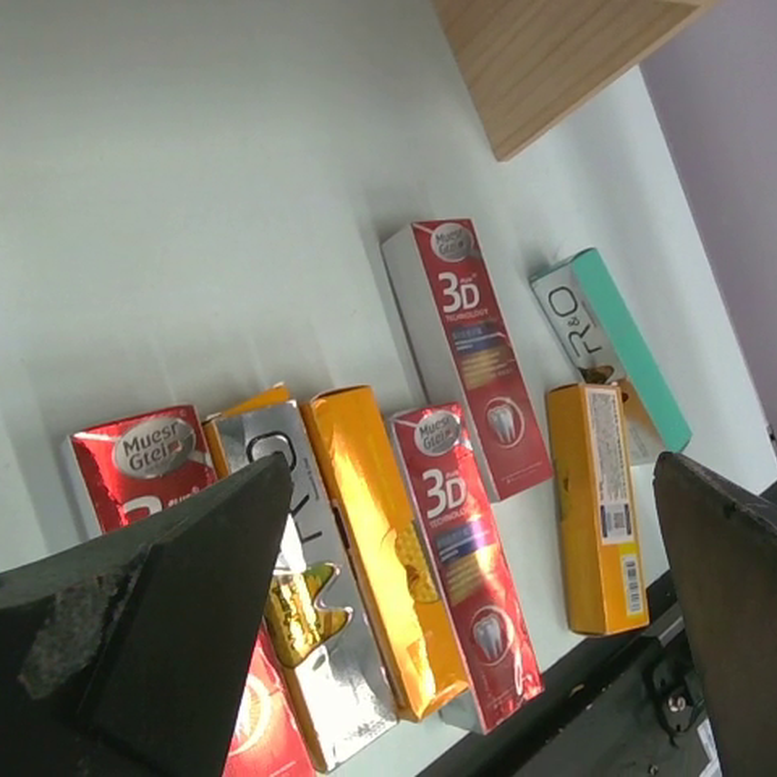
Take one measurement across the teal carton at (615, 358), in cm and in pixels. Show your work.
Real span ≈ 5.9 cm
Endpoints: (582, 376), (645, 343)
Span in pixels = √((645 − 582)² + (376 − 343)²) = 71 px
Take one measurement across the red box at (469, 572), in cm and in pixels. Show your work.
Real span ≈ 19.4 cm
Endpoints: (441, 407), (496, 724)
Span in pixels = √((496 − 441)² + (724 − 407)²) = 322 px
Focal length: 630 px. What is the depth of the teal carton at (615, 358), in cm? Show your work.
Depth = focal length × real span ÷ span in pixels = 630 × 5.9 ÷ 71 = 52.4 cm
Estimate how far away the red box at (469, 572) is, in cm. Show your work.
Depth = focal length × real span ÷ span in pixels = 630 × 19.4 ÷ 322 = 38.0 cm
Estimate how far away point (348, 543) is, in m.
0.34
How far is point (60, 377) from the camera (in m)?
0.31
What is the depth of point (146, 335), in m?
0.34
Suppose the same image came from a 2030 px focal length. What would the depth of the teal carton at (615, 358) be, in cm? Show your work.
Depth = focal length × real span ÷ span in pixels = 2030 × 5.9 ÷ 71 = 168.7 cm
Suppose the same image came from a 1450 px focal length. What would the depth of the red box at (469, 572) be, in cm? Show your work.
Depth = focal length × real span ÷ span in pixels = 1450 × 19.4 ÷ 322 = 87.4 cm
